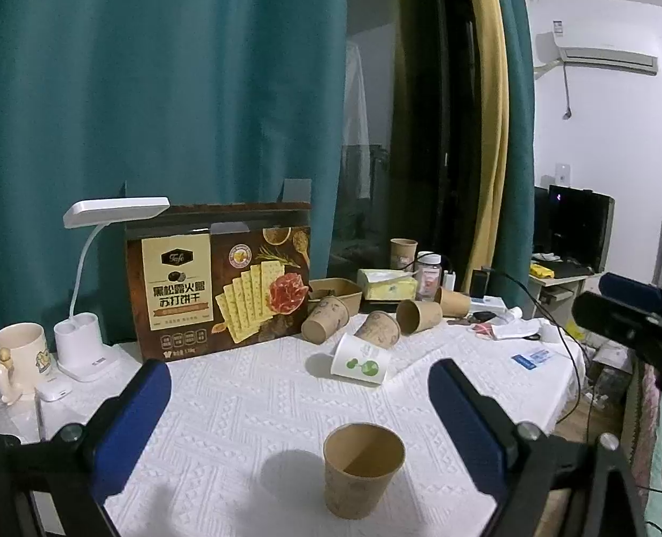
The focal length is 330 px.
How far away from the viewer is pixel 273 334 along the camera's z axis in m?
0.616

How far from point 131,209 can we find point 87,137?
0.232 metres

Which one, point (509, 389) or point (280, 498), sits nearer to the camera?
point (280, 498)

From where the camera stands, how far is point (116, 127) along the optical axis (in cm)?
43.6

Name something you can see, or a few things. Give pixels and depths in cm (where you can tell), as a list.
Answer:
- white tablecloth (238,428): 37.3 cm
- brown paper cup (362,471)

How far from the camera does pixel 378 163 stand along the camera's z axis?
1.528m

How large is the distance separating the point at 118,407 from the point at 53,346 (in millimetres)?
584

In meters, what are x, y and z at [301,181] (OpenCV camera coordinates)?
(-0.056, -0.173, 0.635)

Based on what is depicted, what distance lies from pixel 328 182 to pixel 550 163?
1.969 metres

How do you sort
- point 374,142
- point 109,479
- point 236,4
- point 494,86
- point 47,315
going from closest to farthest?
point 109,479 < point 47,315 < point 236,4 < point 494,86 < point 374,142

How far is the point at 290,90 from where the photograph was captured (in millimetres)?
601

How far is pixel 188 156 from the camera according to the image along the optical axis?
0.540 meters

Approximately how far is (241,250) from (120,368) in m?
0.293

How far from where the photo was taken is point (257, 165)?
65.5 centimetres

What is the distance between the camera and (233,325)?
55.8 cm

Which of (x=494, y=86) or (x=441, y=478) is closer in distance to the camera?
(x=441, y=478)

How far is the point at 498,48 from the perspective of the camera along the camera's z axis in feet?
3.163

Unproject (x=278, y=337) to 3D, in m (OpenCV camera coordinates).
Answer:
(-0.102, 0.134, 0.625)
